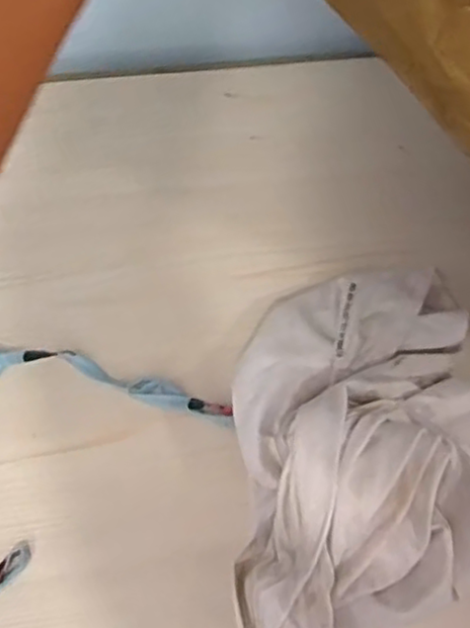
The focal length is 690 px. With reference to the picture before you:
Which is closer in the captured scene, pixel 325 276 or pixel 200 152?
pixel 325 276

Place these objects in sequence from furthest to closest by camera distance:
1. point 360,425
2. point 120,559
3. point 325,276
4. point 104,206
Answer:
point 104,206 → point 325,276 → point 120,559 → point 360,425

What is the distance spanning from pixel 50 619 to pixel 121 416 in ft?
0.45

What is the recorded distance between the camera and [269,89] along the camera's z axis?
0.62 metres

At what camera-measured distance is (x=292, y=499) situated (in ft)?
1.39

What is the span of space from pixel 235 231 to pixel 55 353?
17.8 centimetres

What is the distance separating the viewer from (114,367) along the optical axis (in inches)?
20.92

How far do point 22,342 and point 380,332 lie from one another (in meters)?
0.27

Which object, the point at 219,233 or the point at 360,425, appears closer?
the point at 360,425

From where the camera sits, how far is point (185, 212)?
1.966 ft

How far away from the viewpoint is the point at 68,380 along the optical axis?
0.51m

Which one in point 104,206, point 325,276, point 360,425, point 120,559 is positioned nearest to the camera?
point 360,425

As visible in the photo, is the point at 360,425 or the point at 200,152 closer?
the point at 360,425

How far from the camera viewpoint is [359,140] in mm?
576

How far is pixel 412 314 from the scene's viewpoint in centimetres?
52.1

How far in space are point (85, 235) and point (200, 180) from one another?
0.364 ft

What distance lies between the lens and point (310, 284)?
55.0 cm

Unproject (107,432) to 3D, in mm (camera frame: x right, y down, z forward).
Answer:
(-91, 85, 507)

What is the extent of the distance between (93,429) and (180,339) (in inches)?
3.76

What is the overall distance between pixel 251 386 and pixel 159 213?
0.646 ft

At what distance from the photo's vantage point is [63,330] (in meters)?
0.54

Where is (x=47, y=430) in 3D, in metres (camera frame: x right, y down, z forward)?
(-0.133, 0.083, 0.506)

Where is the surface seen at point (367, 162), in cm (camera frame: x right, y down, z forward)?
(11.3, -12.9, 57.3)
